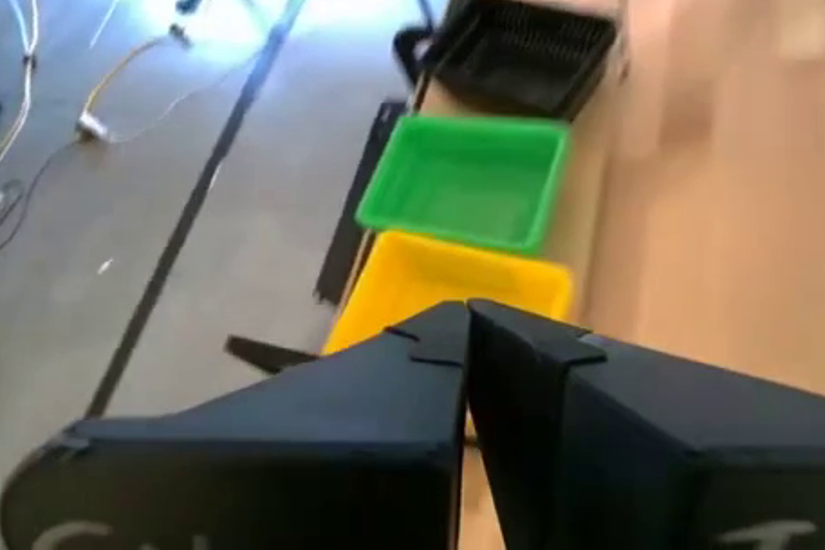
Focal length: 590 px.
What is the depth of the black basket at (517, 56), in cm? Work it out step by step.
Physical size ≈ 16.9 cm
Opposite edges: (436, 42), (601, 73)
Size in pixels = √((601 − 436)² + (73 − 42)²) = 168 px
Distance from the camera = focal length × physical size ÷ size in pixels = 590 × 16.9 ÷ 168 = 59.4 cm
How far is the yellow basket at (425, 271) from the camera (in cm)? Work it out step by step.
Physical size ≈ 16.3 cm
Opposite edges: (353, 293), (555, 264)
Size in pixels = √((555 − 353)² + (293 − 264)²) = 204 px
Distance from the camera = focal length × physical size ÷ size in pixels = 590 × 16.3 ÷ 204 = 47.1 cm
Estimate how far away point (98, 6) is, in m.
2.920
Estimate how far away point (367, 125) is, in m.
1.855
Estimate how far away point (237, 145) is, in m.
2.010
